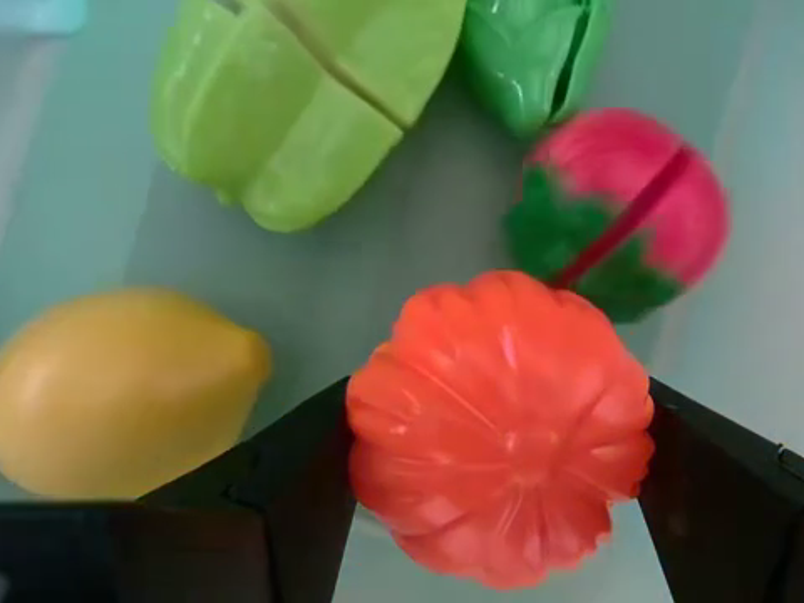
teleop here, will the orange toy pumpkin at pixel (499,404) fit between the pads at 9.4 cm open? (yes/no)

Yes

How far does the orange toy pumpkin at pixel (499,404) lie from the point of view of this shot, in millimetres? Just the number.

80

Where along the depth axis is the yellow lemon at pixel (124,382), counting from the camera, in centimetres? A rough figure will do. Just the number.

9

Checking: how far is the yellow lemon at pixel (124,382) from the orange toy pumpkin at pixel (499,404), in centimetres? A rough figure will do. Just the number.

6

